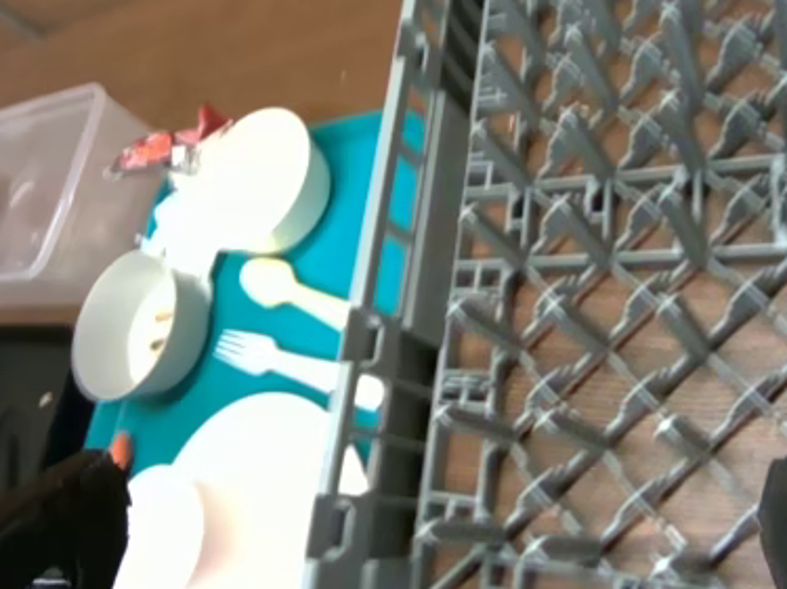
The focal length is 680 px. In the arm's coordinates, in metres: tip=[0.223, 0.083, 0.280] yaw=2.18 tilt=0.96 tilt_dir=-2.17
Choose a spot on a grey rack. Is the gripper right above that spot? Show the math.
Grey rack: pixel (743, 179)
Spot straight below the gripper: (714, 537)
Error right in the image ≈ 0.044 m
Error up in the image ≈ 0.183 m
Image right, in the arm's axes = (cos(yaw), sin(yaw)) = (cos(2.18), sin(2.18)) = (-0.572, 0.820)
Image up, in the arm's axes = (-sin(yaw), cos(yaw)) = (-0.820, -0.572)
Move = error right · image right + error up · image up = 0.044 · (-0.572, 0.820) + 0.183 · (-0.820, -0.572) = (-0.175, -0.069) m
Goal = tip + move = (0.223, 0.083) + (-0.175, -0.069) = (0.048, 0.014) m
Distance to move = √((-0.175)² + (-0.069)²) = 0.188 m
Lined up (within 0.02 m)? 0.188 ≥ 0.02, so no
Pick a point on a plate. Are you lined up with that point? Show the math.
Plate: pixel (250, 485)
Spot straight below the gripper: (714, 537)
Error right in the image ≈ -0.294 m
Error up in the image ≈ 0.035 m
Image right, in the arm's axes = (cos(yaw), sin(yaw)) = (cos(2.18), sin(2.18)) = (-0.572, 0.820)
Image up, in the arm's axes = (-sin(yaw), cos(yaw)) = (-0.820, -0.572)
Move = error right · image right + error up · image up = -0.294 · (-0.572, 0.820) + 0.035 · (-0.820, -0.572) = (0.139, -0.261) m
Goal = tip + move = (0.223, 0.083) + (0.139, -0.261) = (0.362, -0.178) m
Distance to move = √(0.139² + (-0.261)²) = 0.296 m
Lined up (within 0.02 m)? 0.296 ≥ 0.02, so no
